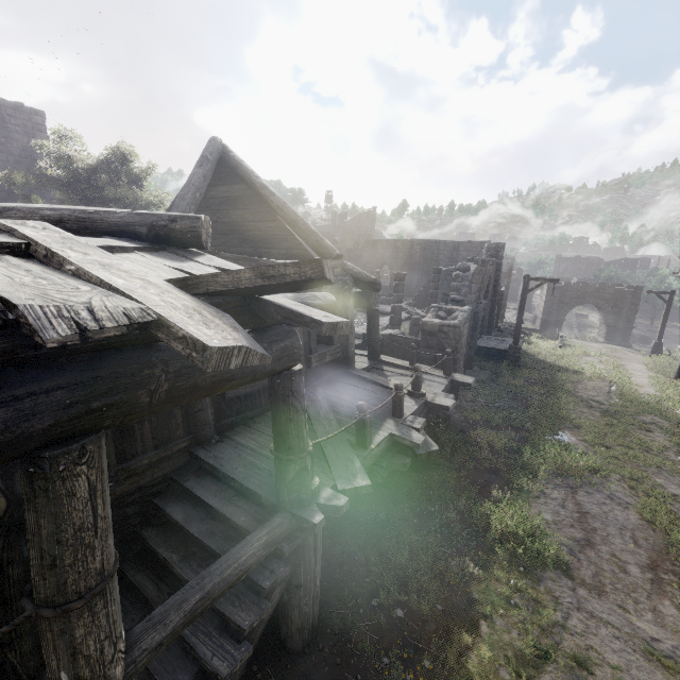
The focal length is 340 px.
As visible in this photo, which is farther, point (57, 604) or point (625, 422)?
point (625, 422)

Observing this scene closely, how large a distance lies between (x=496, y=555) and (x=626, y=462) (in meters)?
5.75

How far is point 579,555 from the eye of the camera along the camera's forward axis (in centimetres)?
615

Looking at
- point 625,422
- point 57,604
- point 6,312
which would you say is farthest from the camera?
point 625,422

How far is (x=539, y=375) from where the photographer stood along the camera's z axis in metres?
16.5

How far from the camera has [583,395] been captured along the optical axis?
13859 millimetres

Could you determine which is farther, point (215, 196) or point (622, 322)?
point (622, 322)

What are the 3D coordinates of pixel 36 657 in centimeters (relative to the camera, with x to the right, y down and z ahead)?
(-346, 361, 387)

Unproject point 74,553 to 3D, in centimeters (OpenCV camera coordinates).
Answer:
(-167, 134, 214)

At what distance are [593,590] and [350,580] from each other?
3937mm

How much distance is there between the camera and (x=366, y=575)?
5.75 m

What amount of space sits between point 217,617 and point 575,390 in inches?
613

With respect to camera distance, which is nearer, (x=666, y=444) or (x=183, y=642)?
(x=183, y=642)

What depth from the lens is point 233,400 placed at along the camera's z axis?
615 centimetres

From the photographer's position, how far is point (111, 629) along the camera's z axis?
239 cm

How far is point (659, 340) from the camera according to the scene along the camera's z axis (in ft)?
78.9

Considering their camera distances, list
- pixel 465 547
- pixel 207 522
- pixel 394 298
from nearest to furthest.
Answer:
1. pixel 207 522
2. pixel 465 547
3. pixel 394 298

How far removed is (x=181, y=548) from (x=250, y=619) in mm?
1450

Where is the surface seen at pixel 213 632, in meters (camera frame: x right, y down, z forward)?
(-1.38, 3.18, 3.70)

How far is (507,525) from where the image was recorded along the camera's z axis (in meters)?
6.91

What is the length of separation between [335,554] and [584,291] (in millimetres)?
36880

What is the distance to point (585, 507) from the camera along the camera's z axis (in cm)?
736

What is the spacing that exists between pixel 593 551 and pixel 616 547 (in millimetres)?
549
